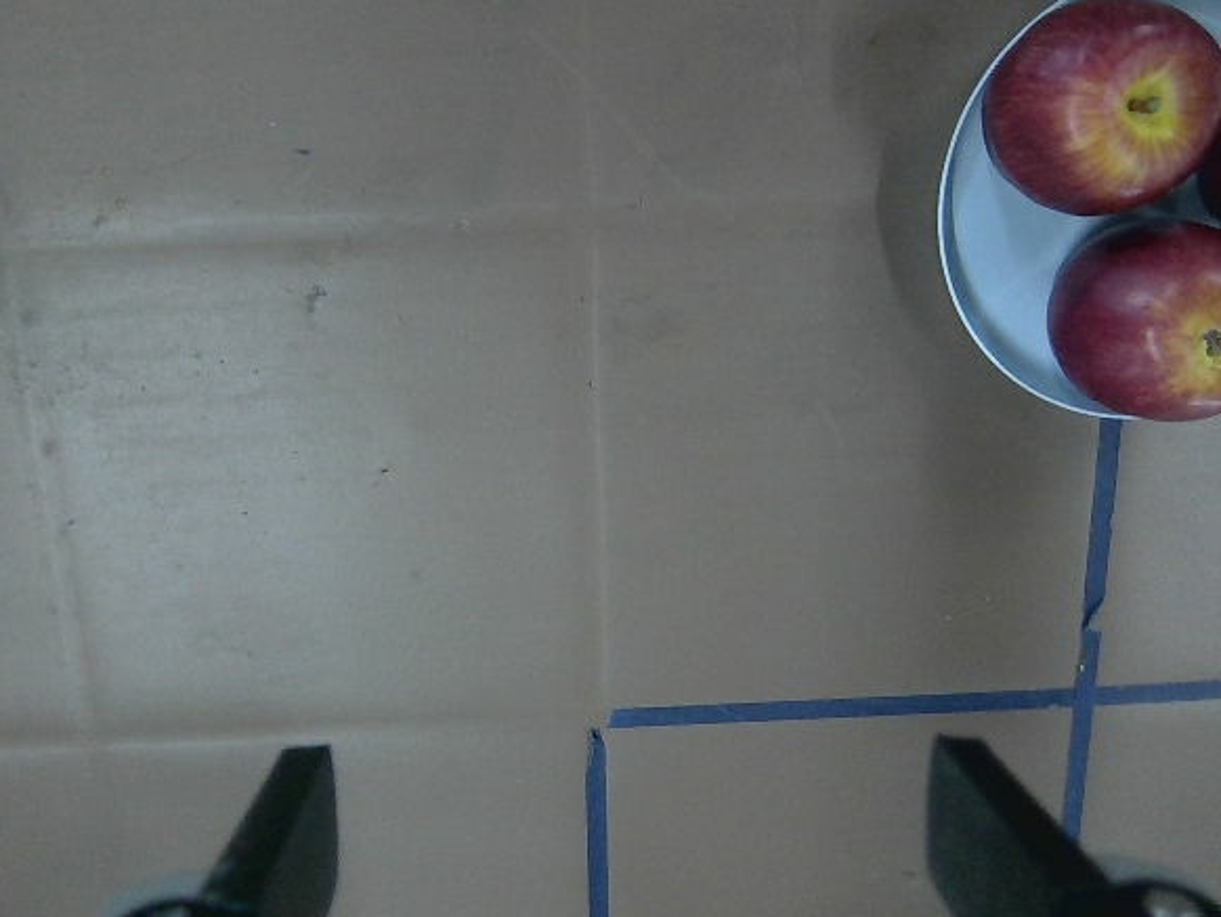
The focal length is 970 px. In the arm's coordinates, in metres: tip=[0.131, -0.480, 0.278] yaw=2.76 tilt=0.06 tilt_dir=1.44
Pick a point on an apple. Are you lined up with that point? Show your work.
Apple: at (1102, 103)
Going straight down, the gripper lands at: (576, 447)
Gap right in the image: about 0.182 m
Gap up in the image: about 0.130 m
Image right, in the arm's axes = (cos(yaw), sin(yaw)) = (cos(2.76), sin(2.76)) = (-0.928, 0.372)
Image up, in the arm's axes = (-sin(yaw), cos(yaw)) = (-0.372, -0.928)
Move = gap right * image right + gap up * image up = 0.182 * (-0.928, 0.372) + 0.130 * (-0.372, -0.928) = (-0.217, -0.053) m
Goal = tip + move = (0.131, -0.480) + (-0.217, -0.053) = (-0.086, -0.533) m
Length of the move = sqrt((-0.217)^2 + (-0.053)^2) = 0.223 m
Lined up (within 0.02 m)? 0.223 >= 0.02, so no
